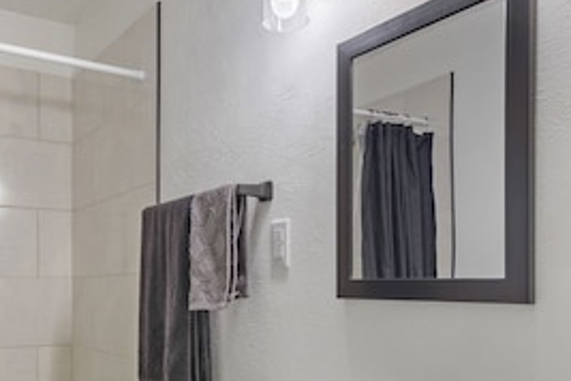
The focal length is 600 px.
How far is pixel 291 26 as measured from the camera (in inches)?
54.9

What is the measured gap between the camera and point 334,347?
1250mm

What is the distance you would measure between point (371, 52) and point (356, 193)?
0.27 metres

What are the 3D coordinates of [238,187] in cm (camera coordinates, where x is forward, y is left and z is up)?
(147, 12, 0)

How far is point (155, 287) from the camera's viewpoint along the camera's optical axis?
5.42ft

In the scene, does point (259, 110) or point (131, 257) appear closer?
point (259, 110)

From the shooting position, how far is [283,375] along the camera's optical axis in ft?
4.50

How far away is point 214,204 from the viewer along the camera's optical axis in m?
1.51

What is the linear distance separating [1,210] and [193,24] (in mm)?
1198

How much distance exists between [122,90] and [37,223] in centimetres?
72

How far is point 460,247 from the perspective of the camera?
3.42 feet

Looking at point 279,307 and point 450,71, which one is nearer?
point 450,71

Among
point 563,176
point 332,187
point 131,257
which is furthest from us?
point 131,257

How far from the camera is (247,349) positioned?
4.90ft

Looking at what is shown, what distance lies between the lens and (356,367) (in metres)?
1.20

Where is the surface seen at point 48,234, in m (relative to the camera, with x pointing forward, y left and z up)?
(2.52, 1.03, -0.19)

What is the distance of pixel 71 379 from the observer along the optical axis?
2.46m

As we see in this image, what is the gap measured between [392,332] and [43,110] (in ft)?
6.60

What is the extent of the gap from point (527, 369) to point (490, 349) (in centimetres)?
6

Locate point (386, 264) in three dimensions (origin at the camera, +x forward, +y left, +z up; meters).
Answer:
(1.16, -0.19, -0.15)

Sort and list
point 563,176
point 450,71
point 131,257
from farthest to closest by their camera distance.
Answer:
1. point 131,257
2. point 450,71
3. point 563,176

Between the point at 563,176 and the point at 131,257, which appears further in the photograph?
the point at 131,257

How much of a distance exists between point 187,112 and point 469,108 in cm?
99
